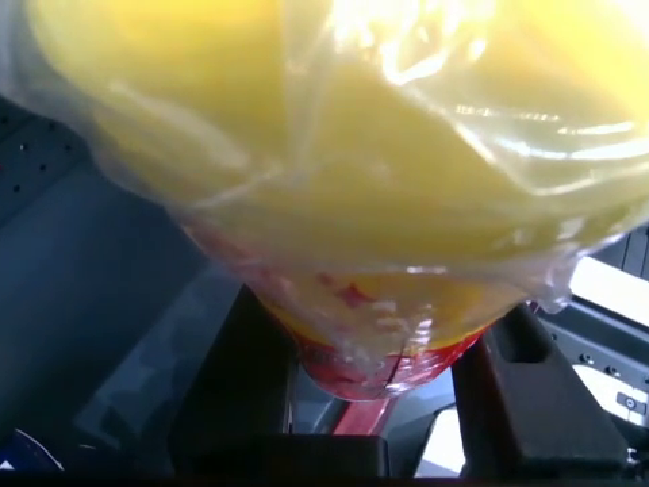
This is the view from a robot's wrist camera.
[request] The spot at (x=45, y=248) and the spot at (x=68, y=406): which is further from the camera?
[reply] spot at (x=45, y=248)
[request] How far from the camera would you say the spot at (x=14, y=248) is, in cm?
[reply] 30.8
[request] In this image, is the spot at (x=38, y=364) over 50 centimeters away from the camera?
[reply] No.
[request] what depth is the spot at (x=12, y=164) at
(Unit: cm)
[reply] 31.1
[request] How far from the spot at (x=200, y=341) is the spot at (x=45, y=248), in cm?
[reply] 12.9
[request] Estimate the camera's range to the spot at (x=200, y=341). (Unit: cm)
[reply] 30.4
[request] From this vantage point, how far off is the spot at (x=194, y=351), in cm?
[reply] 30.1
